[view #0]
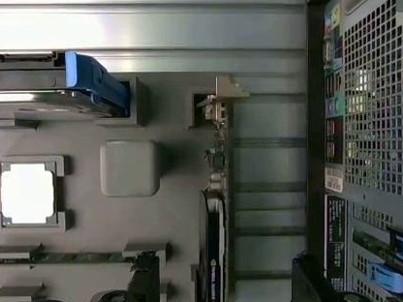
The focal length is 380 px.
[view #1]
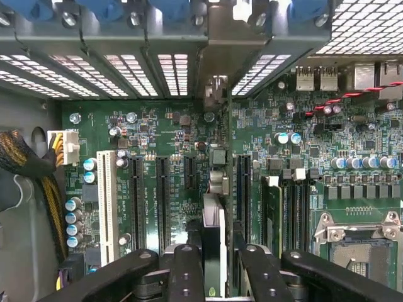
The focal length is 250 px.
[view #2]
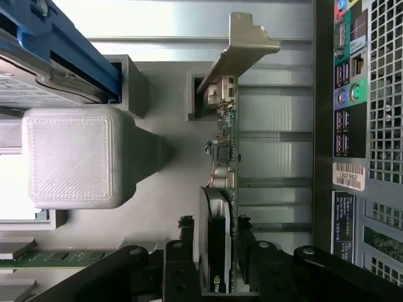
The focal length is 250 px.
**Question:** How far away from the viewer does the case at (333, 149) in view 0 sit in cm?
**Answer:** 30.4 centimeters

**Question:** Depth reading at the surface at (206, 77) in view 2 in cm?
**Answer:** 13.3 centimeters

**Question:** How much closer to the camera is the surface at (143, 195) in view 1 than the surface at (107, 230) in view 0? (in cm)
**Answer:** 14.4 centimeters

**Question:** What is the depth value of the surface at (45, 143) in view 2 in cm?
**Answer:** 6.6 centimeters

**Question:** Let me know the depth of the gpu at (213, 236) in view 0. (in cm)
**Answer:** 25.9 centimeters

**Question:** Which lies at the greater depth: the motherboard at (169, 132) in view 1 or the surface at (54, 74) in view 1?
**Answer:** the motherboard at (169, 132) in view 1

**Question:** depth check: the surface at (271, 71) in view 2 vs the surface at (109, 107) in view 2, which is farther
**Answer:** the surface at (271, 71) in view 2

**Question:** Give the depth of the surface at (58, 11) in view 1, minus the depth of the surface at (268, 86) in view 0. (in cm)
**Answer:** -26.2 centimeters

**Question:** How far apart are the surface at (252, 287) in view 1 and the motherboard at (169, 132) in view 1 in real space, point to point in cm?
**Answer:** 13.1 centimeters

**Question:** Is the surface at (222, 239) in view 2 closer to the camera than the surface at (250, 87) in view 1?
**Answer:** yes

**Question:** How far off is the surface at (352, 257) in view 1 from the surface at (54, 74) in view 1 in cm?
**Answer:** 24.1 centimeters

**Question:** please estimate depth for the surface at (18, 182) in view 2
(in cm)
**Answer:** 18.9 centimeters

